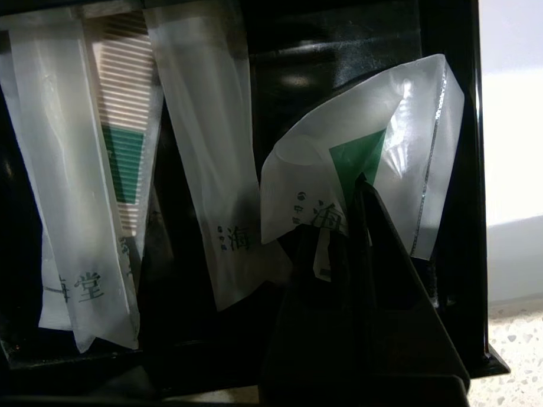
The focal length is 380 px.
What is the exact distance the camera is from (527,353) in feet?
0.585

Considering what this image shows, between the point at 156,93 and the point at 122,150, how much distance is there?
0.083 ft

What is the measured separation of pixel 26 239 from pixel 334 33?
0.498 ft

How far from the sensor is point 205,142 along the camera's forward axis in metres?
0.145

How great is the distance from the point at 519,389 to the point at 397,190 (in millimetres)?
138

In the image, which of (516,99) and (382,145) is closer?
(382,145)

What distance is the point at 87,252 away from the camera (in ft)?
0.504

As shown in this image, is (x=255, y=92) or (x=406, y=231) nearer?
(x=406, y=231)

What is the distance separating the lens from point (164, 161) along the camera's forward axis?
0.162 meters

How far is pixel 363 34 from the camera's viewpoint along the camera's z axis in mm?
153

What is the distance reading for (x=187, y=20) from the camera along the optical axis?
5.41 inches

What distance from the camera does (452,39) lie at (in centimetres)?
14.0

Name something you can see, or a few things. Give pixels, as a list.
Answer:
- squarish clear pouch (366, 164)

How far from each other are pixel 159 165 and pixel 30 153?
0.043 metres

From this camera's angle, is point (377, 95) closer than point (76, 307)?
Yes

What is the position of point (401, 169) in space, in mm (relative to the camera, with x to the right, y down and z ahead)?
(46, -12, 132)

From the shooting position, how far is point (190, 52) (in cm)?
14.1

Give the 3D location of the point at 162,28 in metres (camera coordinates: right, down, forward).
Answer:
(-0.038, -0.061, 0.140)
